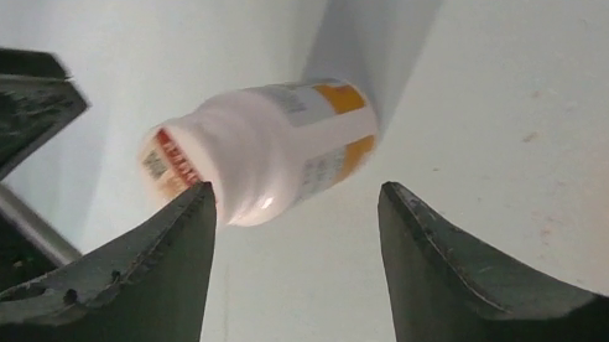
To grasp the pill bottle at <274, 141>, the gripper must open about 5cm.
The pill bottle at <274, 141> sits 18cm from the camera.
